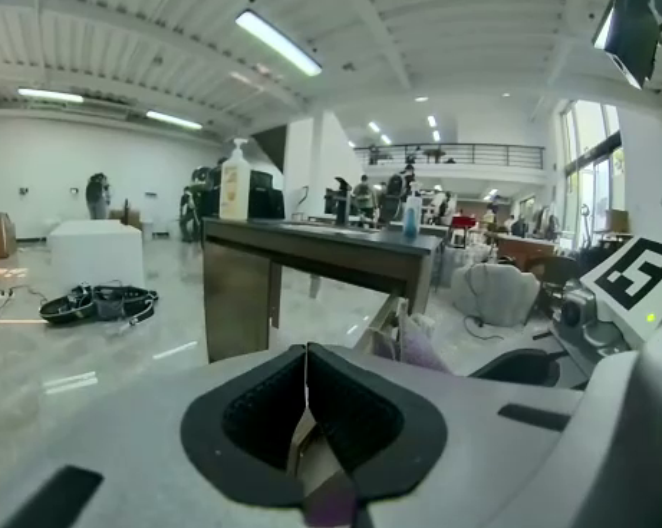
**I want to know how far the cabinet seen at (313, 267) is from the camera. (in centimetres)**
Estimated at 53.9 centimetres.

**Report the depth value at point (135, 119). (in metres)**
2.929 metres or so.

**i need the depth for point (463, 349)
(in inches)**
Close to 55.9 inches.

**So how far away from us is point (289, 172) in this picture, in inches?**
Around 161.7 inches.

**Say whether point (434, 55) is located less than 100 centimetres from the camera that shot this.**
No.

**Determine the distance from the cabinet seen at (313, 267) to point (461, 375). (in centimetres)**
Estimated: 121.5 centimetres.

